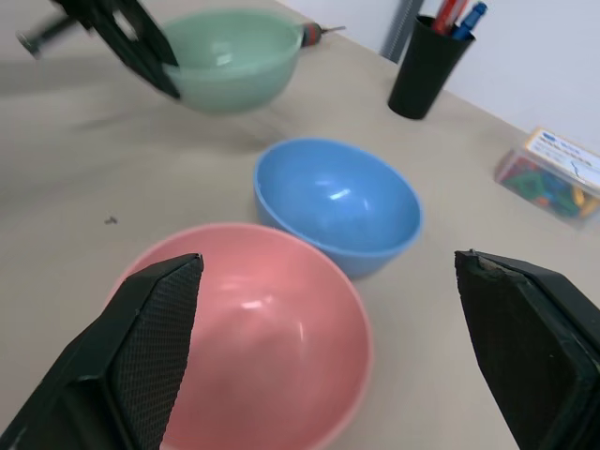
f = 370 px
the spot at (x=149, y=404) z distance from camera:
7 centimetres
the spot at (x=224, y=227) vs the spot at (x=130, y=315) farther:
the spot at (x=224, y=227)
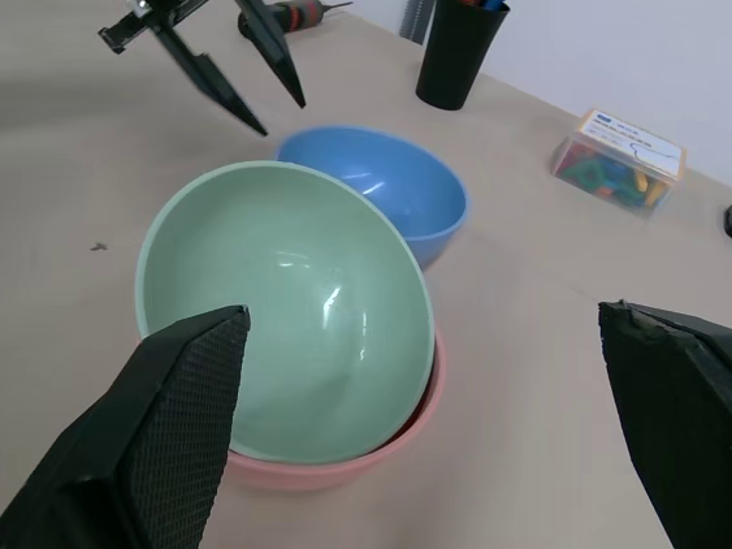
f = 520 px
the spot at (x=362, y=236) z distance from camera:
26 centimetres
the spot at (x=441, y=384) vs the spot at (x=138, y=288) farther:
the spot at (x=441, y=384)
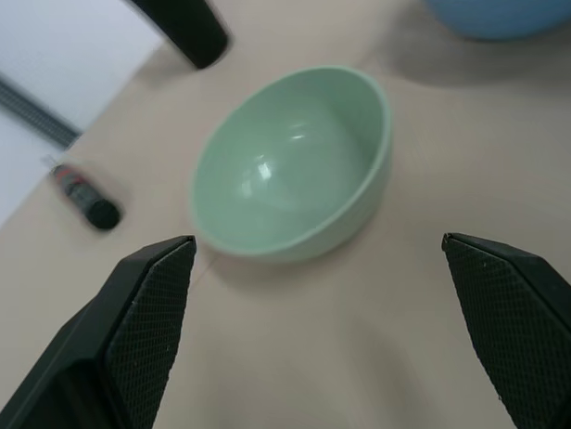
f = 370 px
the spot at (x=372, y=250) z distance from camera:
21 centimetres
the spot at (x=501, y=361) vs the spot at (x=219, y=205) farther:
the spot at (x=219, y=205)
